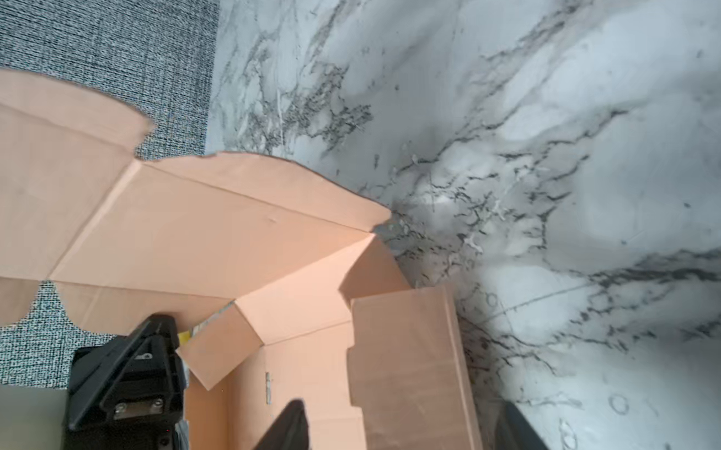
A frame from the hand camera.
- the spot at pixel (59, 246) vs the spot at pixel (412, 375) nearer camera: the spot at pixel (412, 375)
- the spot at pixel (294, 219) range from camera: 6.7 inches
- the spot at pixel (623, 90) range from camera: 4.4 inches
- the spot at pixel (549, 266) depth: 5.2 inches
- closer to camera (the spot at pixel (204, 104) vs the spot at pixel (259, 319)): the spot at pixel (259, 319)
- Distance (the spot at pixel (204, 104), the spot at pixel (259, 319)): 24.8 inches
